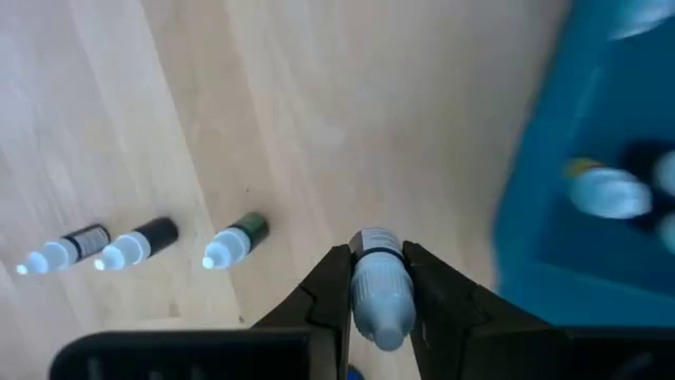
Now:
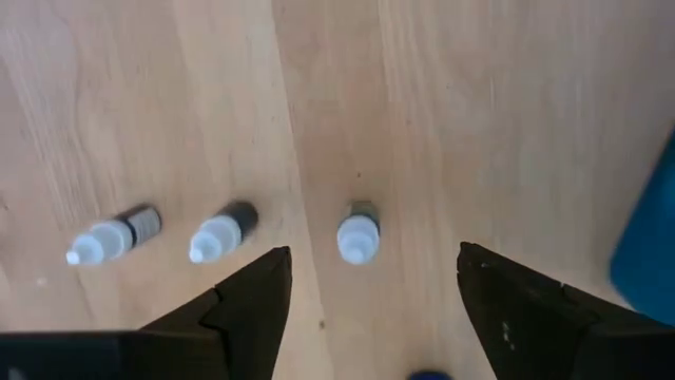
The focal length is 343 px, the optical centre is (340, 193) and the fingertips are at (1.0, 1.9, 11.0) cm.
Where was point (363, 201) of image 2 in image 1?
[254, 211]
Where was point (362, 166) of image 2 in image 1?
[249, 183]
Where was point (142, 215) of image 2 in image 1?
[90, 233]
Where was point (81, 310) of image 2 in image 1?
[66, 311]
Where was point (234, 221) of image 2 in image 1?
[142, 235]
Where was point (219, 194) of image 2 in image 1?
[147, 213]
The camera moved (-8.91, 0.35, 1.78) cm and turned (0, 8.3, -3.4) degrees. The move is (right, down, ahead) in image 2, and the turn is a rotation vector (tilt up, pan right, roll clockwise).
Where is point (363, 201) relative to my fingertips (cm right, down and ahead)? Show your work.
Same point in image 1: (254, 211)
Lens distortion: small
Corrected for the turn = (254, 211) rotated by (0, -8.3, 3.4) degrees = (198, 205)
Parallax in x = 198 - 363 = -165 px
Pixels from centre = 198 - 340 = -142 px
Depth = (focal length * move right - pixels from centre * move ahead) / parallax = (343 * (-8.91) - (-142) * 1.78) / (-165) = (-3056.13 - (-252.76)) / (-165) = -2803.37 / (-165) = 17.0 cm
Right of the camera = (x - centre x) * depth / focal length = (363 - 340) * 17.0 / 343 = 1.1 cm
Down from the camera = (y - centre y) * depth / focal length = (201 - 193) * 17.0 / 343 = 0.4 cm
Offset = (right, down, depth) - fingertips = (1.1, 0.4, 17.0) - (1.0, 1.9, 11.0) = (0.1, -1.5, 6.0) cm
Between the fingers? no
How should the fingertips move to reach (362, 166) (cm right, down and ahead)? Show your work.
Same point in image 1: (249, 183)
Lens distortion: small
Corrected for the turn = (249, 183) rotated by (0, -8.3, 3.4) degrees = (194, 175)
Parallax in x = 194 - 362 = -168 px
Pixels from centre = 194 - 340 = -146 px
Depth = (focal length * move right - pixels from centre * move ahead) / parallax = (343 * (-8.91) - (-146) * 1.78) / (-168) = (-3056.13 - (-259.88)) / (-168) = -2796.25 / (-168) = 16.6 cm
Right of the camera = (x - centre x) * depth / focal length = (362 - 340) * 16.6 / 343 = 1.1 cm
Down from the camera = (y - centre y) * depth / focal length = (166 - 193) * 16.6 / 343 = -1.3 cm
Offset = (right, down, depth) - fingertips = (1.1, -1.3, 16.6) - (1.0, 1.9, 11.0) = (0.1, -3.2, 5.6) cm
Between the fingers? no
